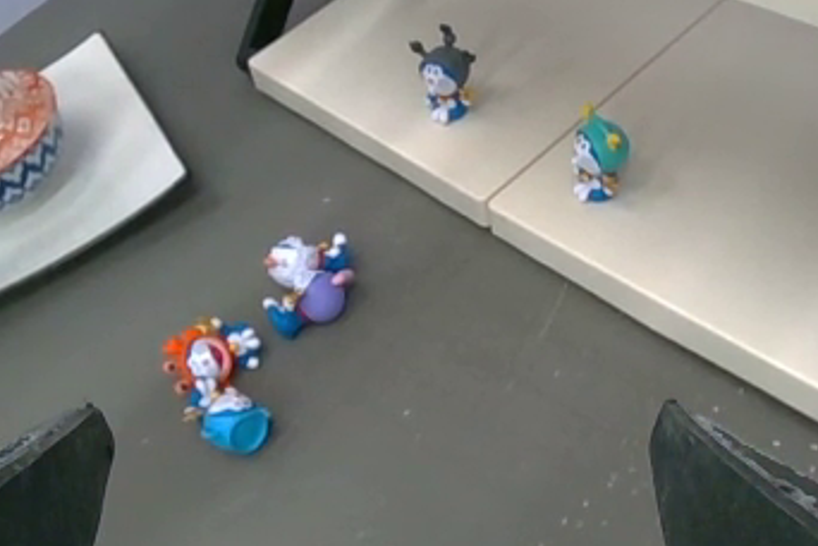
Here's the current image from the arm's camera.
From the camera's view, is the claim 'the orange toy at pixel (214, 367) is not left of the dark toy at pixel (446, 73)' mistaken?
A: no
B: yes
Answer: B
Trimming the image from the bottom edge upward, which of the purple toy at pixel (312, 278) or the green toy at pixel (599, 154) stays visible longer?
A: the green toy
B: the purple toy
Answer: A
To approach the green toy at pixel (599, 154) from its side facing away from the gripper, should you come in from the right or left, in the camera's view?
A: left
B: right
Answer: B
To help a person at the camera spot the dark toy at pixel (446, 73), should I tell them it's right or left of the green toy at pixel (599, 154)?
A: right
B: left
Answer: B
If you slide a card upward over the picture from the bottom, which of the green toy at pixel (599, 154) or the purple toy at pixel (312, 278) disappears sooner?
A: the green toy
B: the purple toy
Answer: B
